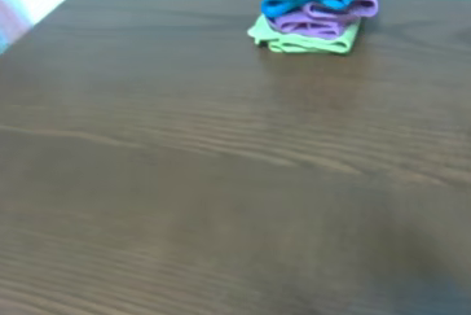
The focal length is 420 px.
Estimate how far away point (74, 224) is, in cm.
37.4
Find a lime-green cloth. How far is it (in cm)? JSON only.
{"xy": [291, 43], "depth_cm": 50.7}
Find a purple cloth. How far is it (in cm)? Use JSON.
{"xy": [317, 22], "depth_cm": 48.6}
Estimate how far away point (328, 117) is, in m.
0.44
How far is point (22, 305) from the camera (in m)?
0.33
